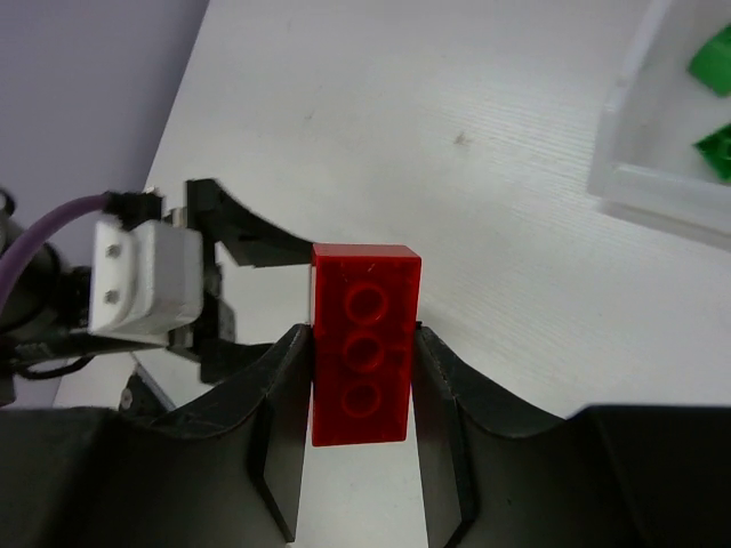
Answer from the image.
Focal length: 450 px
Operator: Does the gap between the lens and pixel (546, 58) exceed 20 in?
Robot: no
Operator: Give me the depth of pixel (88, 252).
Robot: 28.2 in
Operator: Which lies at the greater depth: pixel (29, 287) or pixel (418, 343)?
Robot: pixel (29, 287)
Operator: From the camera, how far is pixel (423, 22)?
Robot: 17.1 in
